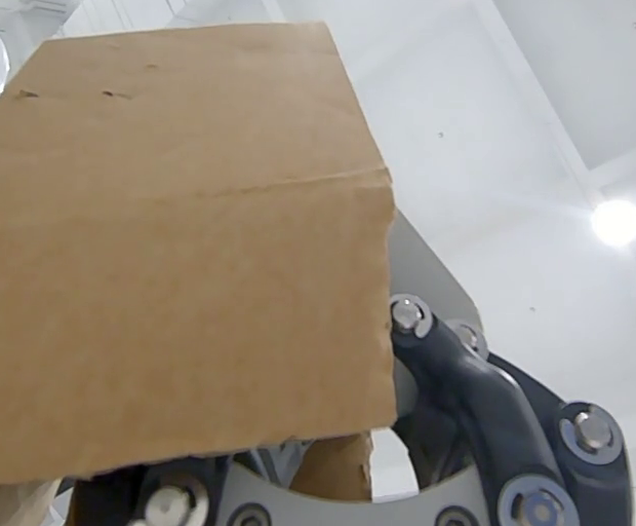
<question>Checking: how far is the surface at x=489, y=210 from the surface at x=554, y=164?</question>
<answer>0.63 m.</answer>
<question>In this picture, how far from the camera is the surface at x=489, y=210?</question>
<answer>4.06 m.</answer>
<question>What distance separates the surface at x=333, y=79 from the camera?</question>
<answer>0.10 m.</answer>
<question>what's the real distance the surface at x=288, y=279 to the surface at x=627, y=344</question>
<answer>4.54 m.</answer>
